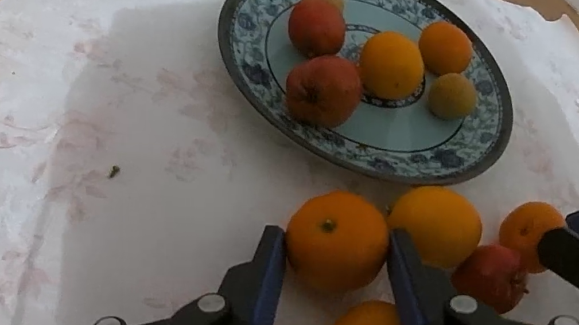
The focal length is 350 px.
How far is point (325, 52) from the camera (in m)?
0.171
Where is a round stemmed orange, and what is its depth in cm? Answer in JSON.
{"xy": [335, 241], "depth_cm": 10.7}
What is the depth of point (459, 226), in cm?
12.6
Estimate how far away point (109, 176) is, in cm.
12.2
